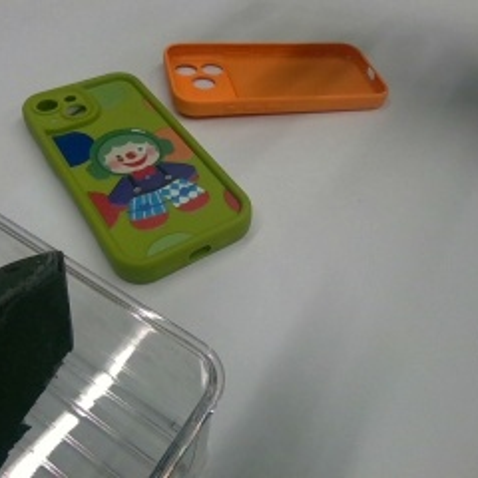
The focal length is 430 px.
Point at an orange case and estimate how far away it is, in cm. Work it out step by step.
Location: (230, 78)
Edge pixels: (170, 80), (383, 80)
Size in pixels = 383 - 170 = 213 px
Physical size ≈ 15.4 cm
Distance from the camera = focal length × physical size / size in pixels = 430 × 15.4 / 213 = 31.1 cm
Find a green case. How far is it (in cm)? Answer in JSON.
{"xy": [162, 204], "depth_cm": 21.8}
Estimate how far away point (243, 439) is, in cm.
16.3
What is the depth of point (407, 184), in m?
0.261
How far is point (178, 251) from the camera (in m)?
0.200
